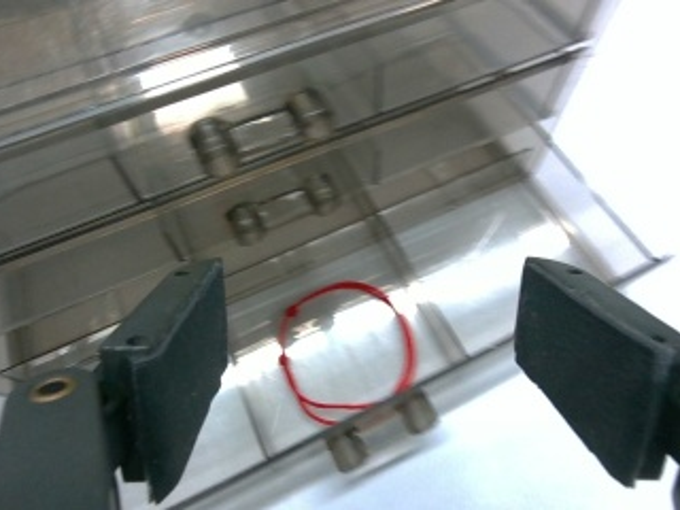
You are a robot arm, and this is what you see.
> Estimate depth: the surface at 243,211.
5.4 inches
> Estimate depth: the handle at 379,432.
5.8 inches
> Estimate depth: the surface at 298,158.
5.3 inches
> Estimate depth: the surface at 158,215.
5.1 inches
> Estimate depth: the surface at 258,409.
6.5 inches
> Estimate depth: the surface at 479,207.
8.0 inches
